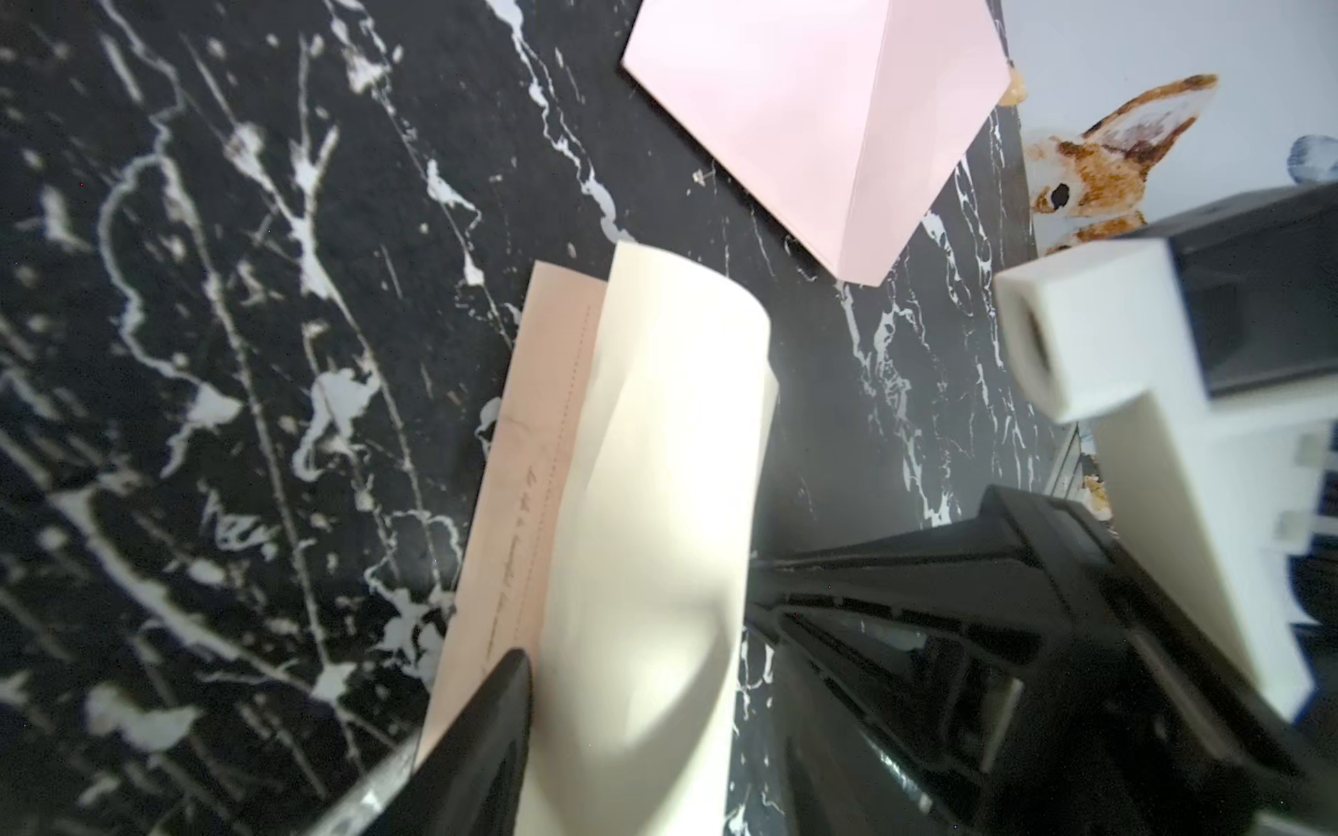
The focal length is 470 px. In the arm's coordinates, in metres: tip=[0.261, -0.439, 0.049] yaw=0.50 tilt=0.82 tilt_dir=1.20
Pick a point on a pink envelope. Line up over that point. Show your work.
Pink envelope: pixel (838, 99)
Where the gripper would land: (655, 672)
Offset right in the image ≈ 0.117 m
Offset up in the image ≈ 0.170 m
Image right, in the arm's axes = (cos(yaw), sin(yaw)) = (cos(0.50), sin(0.50)) = (0.878, 0.479)
Image up, in the arm's axes = (-sin(yaw), cos(yaw)) = (-0.479, 0.878)
Move = offset right * image right + offset up * image up = 0.117 * (0.878, 0.479) + 0.170 * (-0.479, 0.878) = (0.021, 0.205) m
New position = tip + move = (0.261, -0.439) + (0.021, 0.205) = (0.282, -0.234) m
Distance to move = sqrt(0.021^2 + 0.205^2) = 0.206 m
Lined up to begin with (within 0.02 m)? 0.206 >= 0.02, so no
